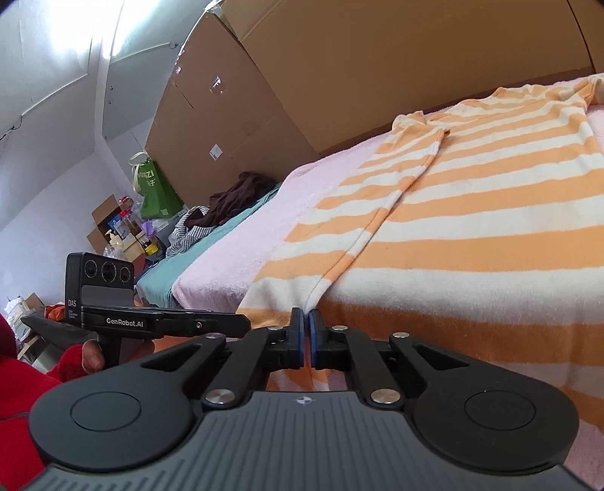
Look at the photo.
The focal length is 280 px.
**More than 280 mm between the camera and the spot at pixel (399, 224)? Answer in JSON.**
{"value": false}

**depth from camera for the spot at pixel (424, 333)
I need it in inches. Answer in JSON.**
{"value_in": 5.1}

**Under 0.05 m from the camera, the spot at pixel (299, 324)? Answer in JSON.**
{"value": false}

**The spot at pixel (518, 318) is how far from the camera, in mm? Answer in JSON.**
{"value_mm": 89}

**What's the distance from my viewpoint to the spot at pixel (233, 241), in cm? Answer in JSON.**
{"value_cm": 47.2}

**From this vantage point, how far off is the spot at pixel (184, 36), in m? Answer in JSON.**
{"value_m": 1.465}

